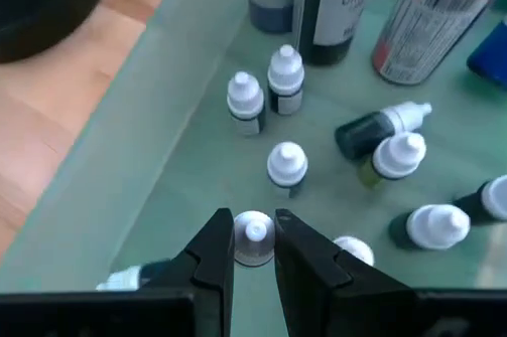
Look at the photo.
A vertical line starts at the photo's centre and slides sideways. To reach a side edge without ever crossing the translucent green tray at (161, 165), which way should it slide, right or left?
right
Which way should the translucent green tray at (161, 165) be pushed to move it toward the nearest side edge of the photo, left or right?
left
